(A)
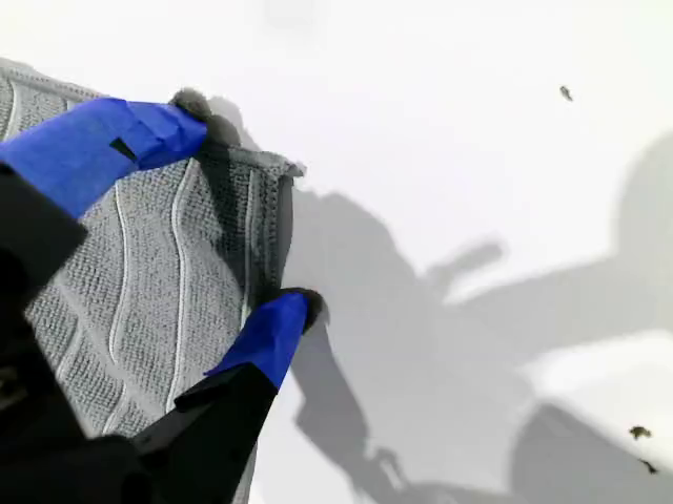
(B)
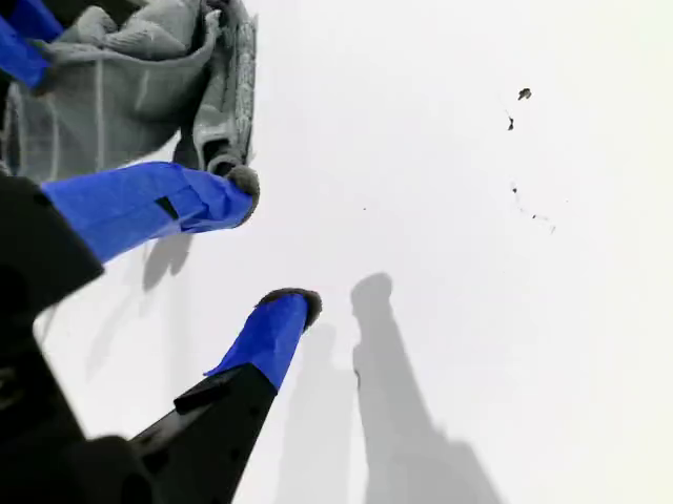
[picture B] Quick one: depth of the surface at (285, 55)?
11.4 in
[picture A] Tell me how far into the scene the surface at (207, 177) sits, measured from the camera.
5.9 in
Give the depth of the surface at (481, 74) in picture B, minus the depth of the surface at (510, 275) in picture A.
1.4 in
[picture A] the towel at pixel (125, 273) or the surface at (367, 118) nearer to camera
the surface at (367, 118)
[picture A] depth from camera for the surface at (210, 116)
5.7 in
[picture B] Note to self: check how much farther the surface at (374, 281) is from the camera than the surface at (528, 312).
1.9 in
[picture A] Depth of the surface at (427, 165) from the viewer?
4.6 in
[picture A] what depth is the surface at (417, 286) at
5.0 in
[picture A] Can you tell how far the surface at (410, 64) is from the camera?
4.5 in
